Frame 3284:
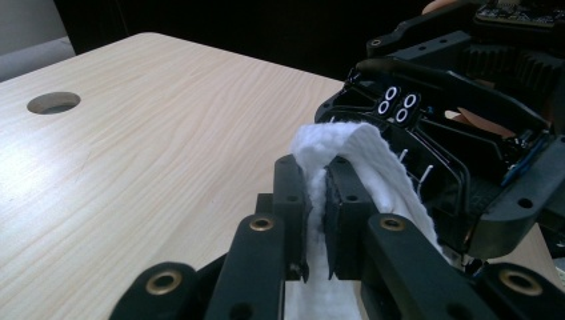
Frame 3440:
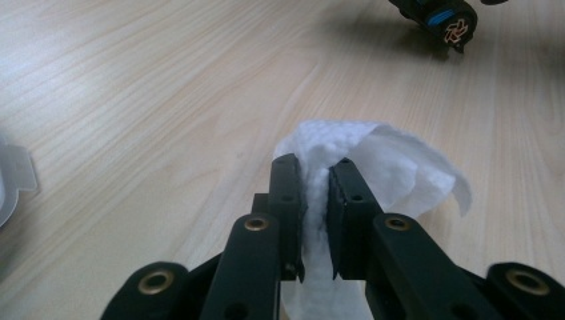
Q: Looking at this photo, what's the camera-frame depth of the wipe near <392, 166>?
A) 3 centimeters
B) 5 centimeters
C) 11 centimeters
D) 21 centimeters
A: C
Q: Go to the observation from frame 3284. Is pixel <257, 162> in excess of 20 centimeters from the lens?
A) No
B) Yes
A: B
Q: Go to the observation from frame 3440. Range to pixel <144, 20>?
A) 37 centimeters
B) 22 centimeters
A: B
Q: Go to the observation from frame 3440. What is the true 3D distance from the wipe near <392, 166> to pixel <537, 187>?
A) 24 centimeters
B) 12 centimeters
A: B
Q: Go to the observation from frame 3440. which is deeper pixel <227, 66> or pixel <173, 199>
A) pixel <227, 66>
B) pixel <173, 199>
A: A
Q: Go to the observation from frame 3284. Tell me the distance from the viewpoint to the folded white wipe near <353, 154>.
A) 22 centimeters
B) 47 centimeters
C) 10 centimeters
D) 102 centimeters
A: C
